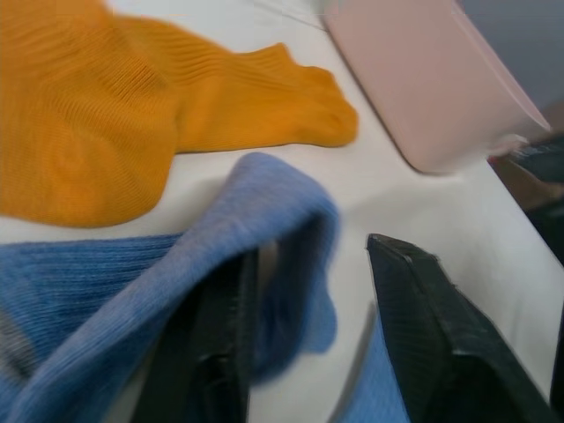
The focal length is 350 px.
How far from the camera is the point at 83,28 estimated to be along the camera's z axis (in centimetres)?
13.1

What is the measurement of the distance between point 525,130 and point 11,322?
0.372 metres

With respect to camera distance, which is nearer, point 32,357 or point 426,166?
point 32,357

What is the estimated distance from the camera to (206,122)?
0.564 feet

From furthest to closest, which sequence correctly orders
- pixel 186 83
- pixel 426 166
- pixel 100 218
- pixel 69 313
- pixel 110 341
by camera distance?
pixel 426 166
pixel 186 83
pixel 100 218
pixel 69 313
pixel 110 341

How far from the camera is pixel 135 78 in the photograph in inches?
5.75

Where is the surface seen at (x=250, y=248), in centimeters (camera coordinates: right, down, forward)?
(-0.6, 0.8, 7.0)

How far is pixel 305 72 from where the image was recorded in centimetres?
27.4

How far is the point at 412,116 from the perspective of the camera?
1.033 ft

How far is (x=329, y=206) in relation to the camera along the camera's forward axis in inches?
3.55

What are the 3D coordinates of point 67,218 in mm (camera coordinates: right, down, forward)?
(-67, 2, 108)

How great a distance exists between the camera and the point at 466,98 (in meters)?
0.281

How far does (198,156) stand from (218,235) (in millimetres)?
109

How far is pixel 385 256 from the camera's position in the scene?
8.3 centimetres

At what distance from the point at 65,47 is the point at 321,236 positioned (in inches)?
4.66

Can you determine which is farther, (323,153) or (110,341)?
(323,153)

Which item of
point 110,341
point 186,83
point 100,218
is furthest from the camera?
point 186,83

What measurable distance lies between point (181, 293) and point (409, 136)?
30.4 centimetres

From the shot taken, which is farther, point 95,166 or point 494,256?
point 494,256

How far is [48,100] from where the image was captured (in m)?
0.120

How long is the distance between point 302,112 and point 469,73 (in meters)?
0.148

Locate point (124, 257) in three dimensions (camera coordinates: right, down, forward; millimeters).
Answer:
(-50, 15, 109)

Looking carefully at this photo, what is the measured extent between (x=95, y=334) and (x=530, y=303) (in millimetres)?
393
